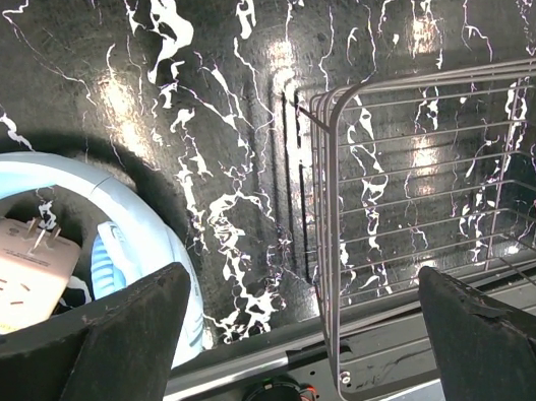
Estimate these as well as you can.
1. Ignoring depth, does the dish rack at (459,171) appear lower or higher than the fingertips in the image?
higher
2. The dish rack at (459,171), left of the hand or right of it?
right
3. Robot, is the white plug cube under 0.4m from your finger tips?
yes
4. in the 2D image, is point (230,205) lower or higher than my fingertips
higher
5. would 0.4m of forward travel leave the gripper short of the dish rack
no
